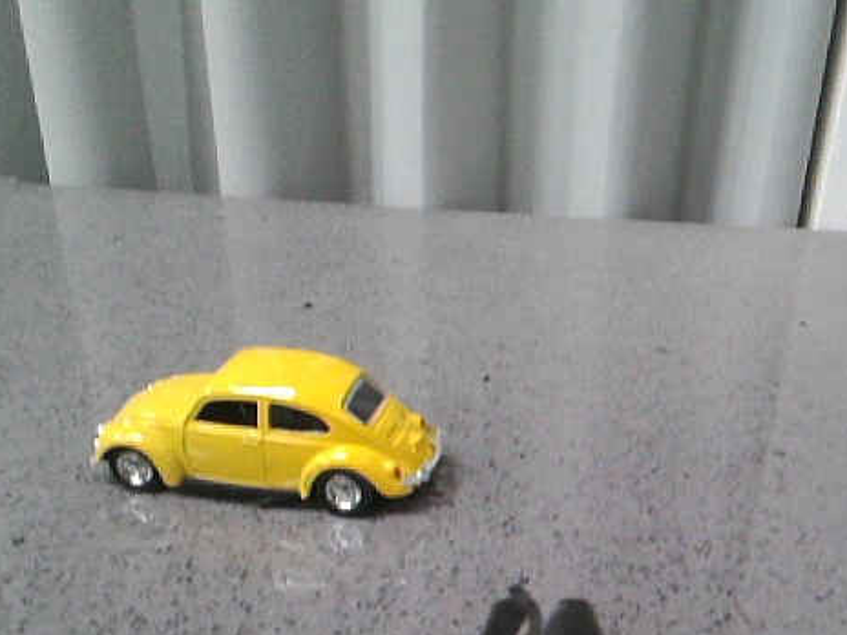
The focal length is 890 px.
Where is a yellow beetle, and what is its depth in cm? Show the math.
Pixel: (298, 420)
Opposite edges: (121, 408), (439, 445)
Size in pixels = √((439 − 121)² + (445 − 408)²) = 320 px
Physical size ≈ 10.3 cm
Depth = focal length × physical size ÷ size in pixels = 890 × 10.3 ÷ 320 = 28.6 cm
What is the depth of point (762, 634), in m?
0.243
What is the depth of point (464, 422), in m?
0.347
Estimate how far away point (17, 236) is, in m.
0.528
